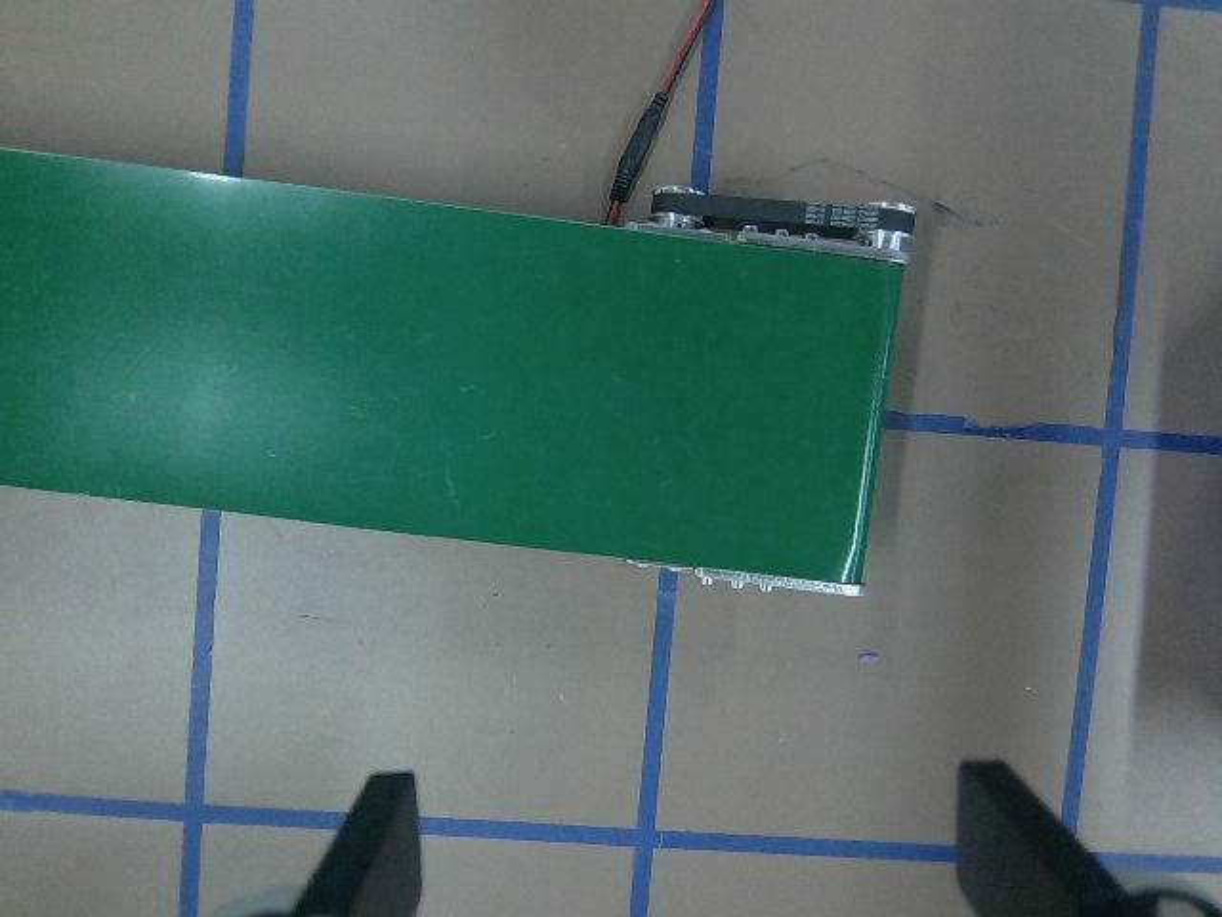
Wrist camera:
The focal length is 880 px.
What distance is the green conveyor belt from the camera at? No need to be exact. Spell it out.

forty centimetres

